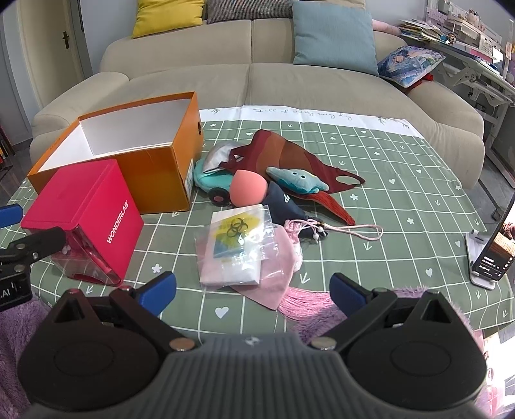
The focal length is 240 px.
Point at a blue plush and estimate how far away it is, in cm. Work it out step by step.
Pixel: (297, 177)
Edge pixels: (269, 166), (320, 190)
Size in the image = √((320 − 269)² + (190 − 166)²) = 56 px
True size ≈ 7.9 cm
Distance = focal length × true size / size in the image = 240 × 7.9 / 56 = 33.9 cm
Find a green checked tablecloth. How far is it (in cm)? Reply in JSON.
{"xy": [386, 200], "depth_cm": 35.8}
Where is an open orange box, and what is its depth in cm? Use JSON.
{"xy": [154, 168], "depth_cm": 28.7}
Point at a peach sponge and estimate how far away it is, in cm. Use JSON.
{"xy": [248, 189], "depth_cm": 30.4}
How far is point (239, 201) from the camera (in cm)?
31.0
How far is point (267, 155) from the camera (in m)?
0.362
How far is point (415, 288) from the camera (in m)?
0.248
